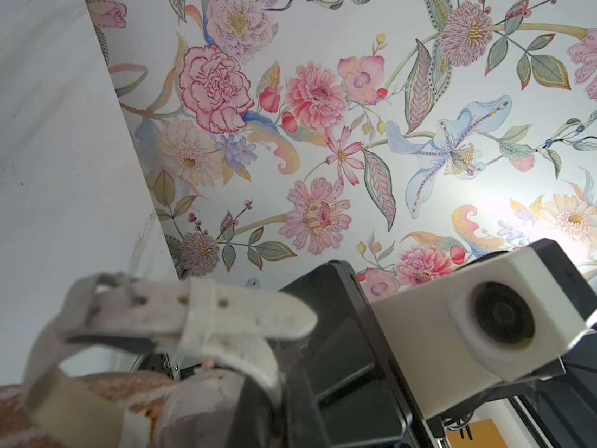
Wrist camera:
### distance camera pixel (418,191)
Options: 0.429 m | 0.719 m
0.719 m

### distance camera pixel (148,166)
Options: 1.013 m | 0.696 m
0.696 m

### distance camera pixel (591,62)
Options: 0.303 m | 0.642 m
0.642 m

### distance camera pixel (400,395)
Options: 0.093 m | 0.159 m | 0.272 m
0.159 m

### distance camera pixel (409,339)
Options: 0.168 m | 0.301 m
0.168 m

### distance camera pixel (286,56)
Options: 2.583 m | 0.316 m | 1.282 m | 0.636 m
0.636 m

